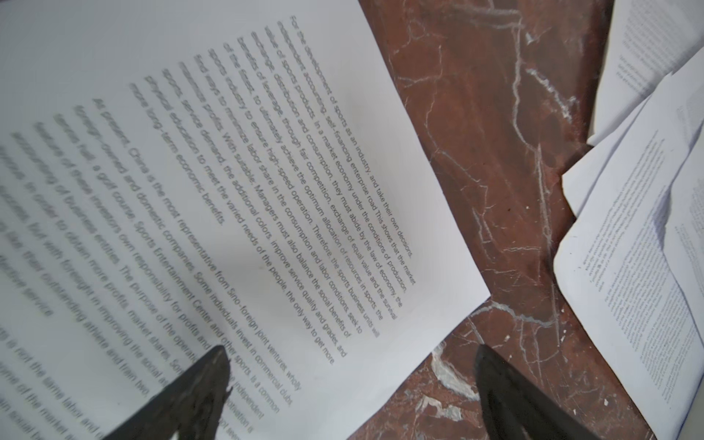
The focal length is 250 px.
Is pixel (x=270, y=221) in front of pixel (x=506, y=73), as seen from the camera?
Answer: Yep
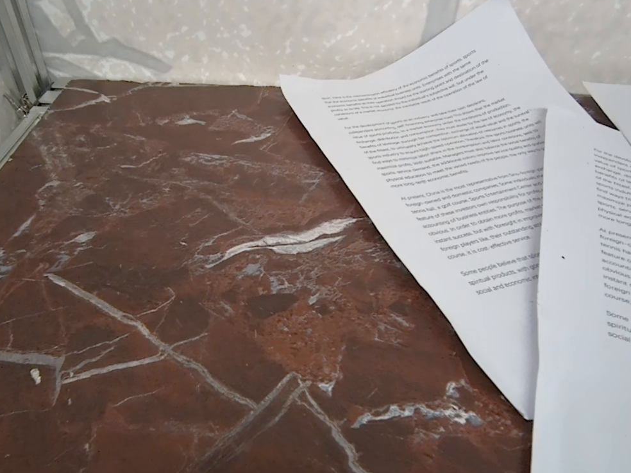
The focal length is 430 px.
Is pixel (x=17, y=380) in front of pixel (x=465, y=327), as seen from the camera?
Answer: Yep
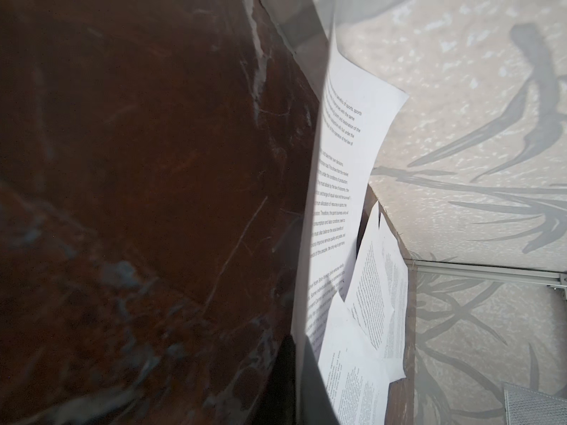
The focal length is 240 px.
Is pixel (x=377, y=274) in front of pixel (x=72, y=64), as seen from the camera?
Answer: Nope
